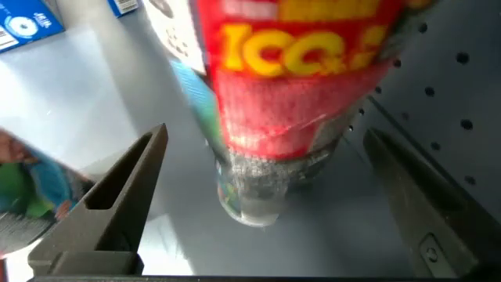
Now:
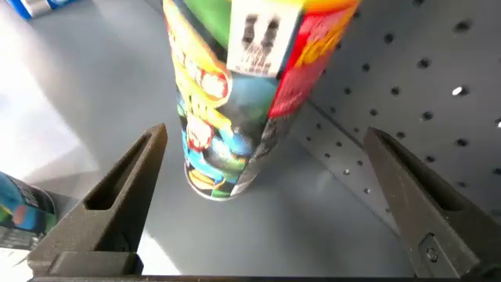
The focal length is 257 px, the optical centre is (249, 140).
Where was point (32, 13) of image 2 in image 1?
[122, 10]
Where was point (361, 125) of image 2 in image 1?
[473, 177]
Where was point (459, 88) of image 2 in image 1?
out of view
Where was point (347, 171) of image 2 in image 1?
hidden
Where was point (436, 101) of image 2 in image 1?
out of view
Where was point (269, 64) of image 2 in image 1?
moved
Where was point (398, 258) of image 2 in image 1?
out of view
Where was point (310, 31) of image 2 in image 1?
moved
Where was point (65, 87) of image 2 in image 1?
[136, 82]
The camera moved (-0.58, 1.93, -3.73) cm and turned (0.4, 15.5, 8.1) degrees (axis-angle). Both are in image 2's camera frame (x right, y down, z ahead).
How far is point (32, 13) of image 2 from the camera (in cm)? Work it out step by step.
Same point in image 1: (122, 10)
Lens distortion: small
With the camera's turn undone = (122, 10) rotated by (-0.4, -15.5, -8.1) degrees = (-3, 13)
Disparity in x = -3 − 32 = -35 px
Pixels from centre = -3 − 249 = -252 px
Depth = (focal length × move right − pixels from centre × move ahead) ÷ disparity = (257 × (-0.58) − (-252) × (-3.73)) ÷ (-35) = (-149.06 − 939.96) ÷ (-35) = -1089.02 ÷ (-35) = 31.1 cm
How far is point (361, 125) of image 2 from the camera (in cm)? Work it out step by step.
Same point in image 1: (473, 177)
Lens distortion: small
With the camera's turn undone = (473, 177) rotated by (-0.4, -15.5, -8.1) degrees = (375, 150)
Disparity in y = 150 − 125 = 25 px
Pixels from centre = 150 − 140 = 10 px
Depth = (focal length × move down − pixels from centre × move ahead) ÷ disparity = (257 × 1.93 − 10 × (-3.73)) ÷ 25 = (496.01 − (-37.3)) ÷ 25 = 533.31 ÷ 25 = 21.3 cm
